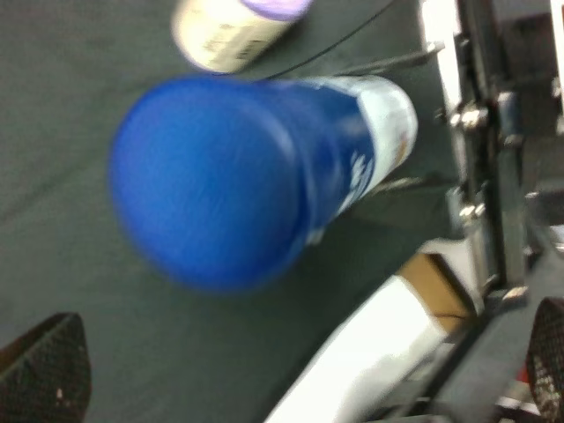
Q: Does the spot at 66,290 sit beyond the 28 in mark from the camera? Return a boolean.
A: False
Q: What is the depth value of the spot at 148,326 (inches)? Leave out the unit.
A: 15.3
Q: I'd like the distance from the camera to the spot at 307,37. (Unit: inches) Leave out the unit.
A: 16.8
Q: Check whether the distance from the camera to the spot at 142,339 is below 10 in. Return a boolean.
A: False
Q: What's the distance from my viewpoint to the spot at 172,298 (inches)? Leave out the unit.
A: 15.6
